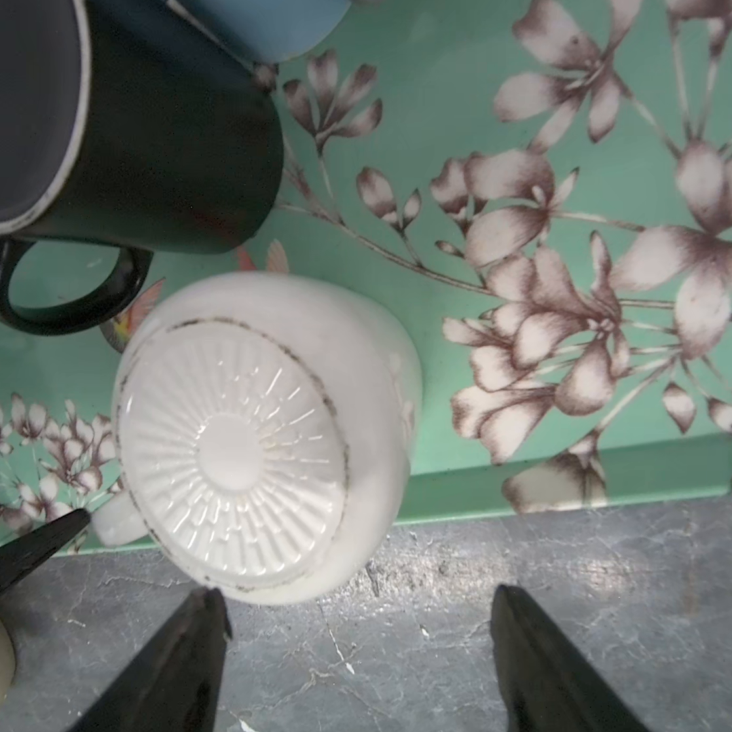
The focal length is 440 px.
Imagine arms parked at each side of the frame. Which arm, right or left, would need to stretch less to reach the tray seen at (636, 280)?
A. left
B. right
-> B
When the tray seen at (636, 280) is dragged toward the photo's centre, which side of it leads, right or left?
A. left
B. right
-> A
